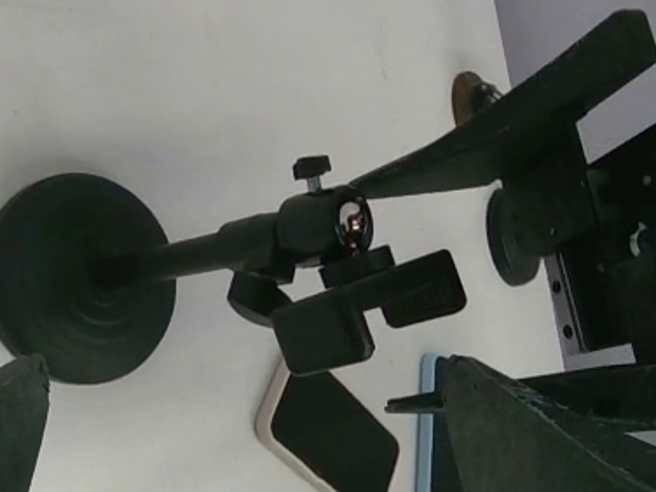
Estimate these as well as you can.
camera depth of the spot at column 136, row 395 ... 0.372 meters
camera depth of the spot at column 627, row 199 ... 0.279 meters
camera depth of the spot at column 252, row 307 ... 0.255 meters
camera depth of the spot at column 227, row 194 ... 0.454 meters
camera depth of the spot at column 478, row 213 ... 0.749 meters
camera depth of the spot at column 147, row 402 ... 0.376 meters
